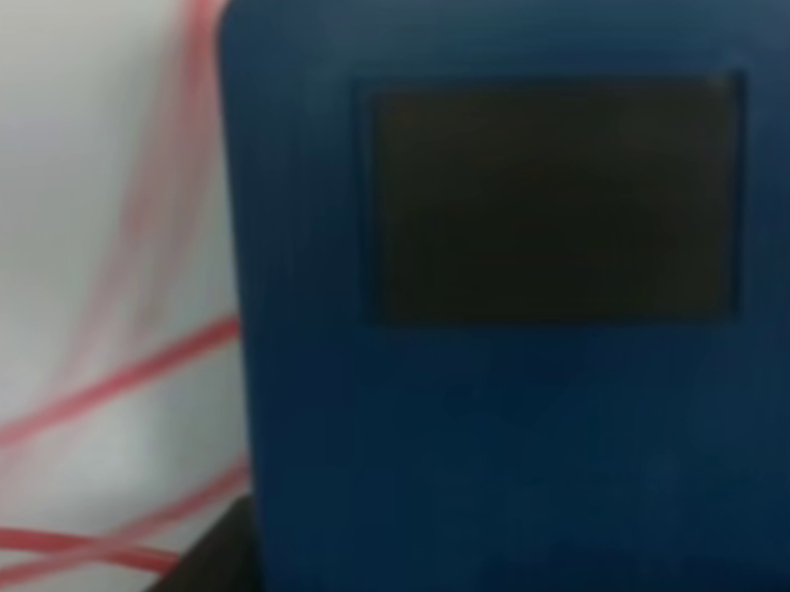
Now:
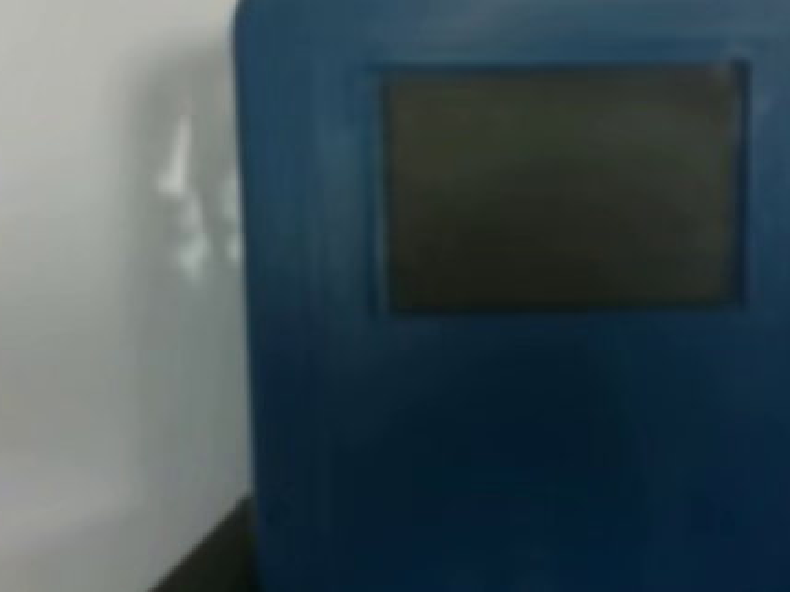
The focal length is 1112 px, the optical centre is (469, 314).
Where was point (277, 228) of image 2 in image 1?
moved
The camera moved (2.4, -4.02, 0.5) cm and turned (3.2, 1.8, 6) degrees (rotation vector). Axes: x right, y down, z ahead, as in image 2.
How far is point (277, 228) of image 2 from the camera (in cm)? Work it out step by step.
In image 1: it moved, so can't triangulate
Depth ≈ 8.9 cm
